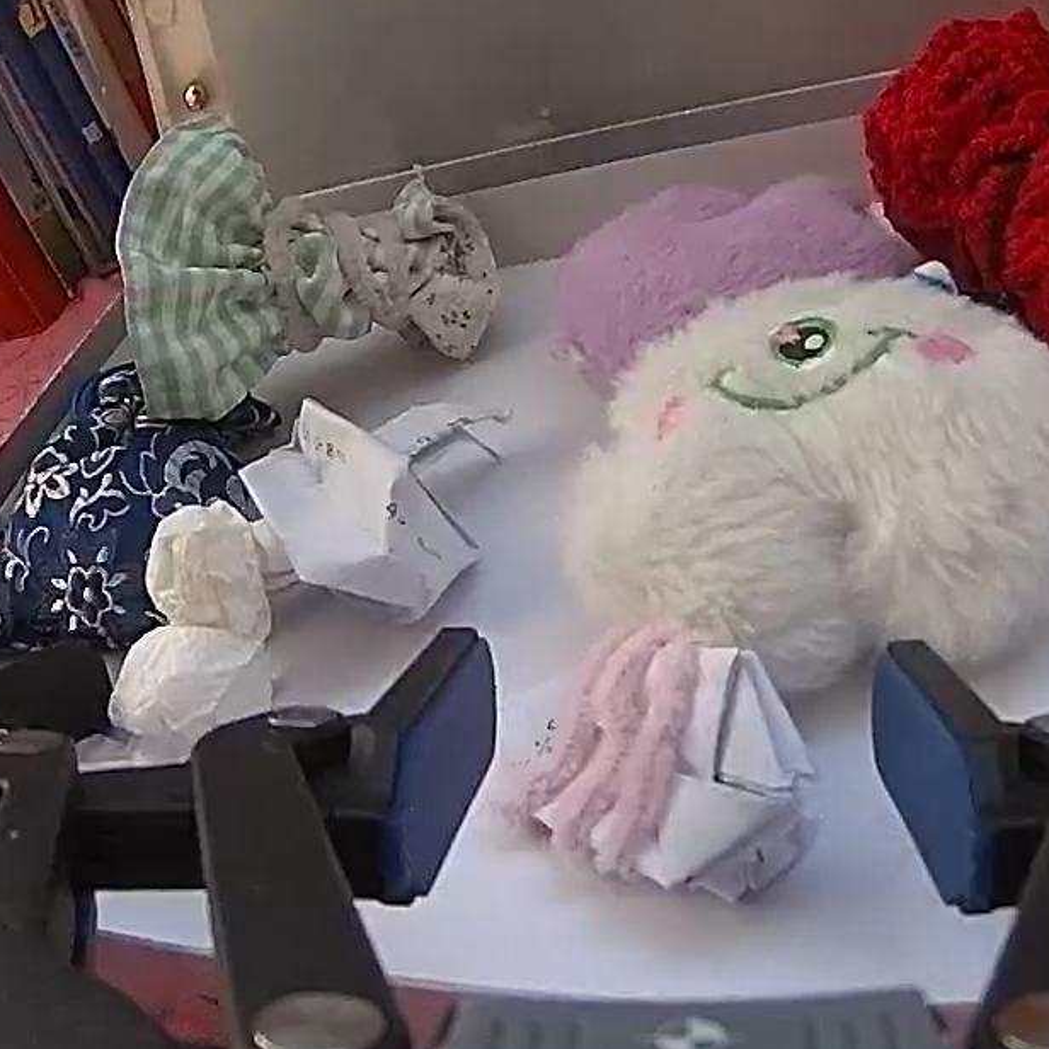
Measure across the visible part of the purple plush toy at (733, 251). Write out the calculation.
Real size ≈ 6.8 cm
Opposite edges: (559, 323), (857, 201)
Apparent size = √((857 - 559)² + (323 - 201)²) = 322 px
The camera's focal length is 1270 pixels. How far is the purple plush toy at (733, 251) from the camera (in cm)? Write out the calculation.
Distance from the camera = focal length × real size / apparent size = 1270 × 6.8 / 322 = 26.8 cm
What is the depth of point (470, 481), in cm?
27.6
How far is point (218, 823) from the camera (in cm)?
7.7
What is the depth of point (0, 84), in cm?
39.1
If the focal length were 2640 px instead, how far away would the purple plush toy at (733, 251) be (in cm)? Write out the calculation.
Distance from the camera = focal length × real size / apparent size = 2640 × 6.8 / 322 = 55.8 cm
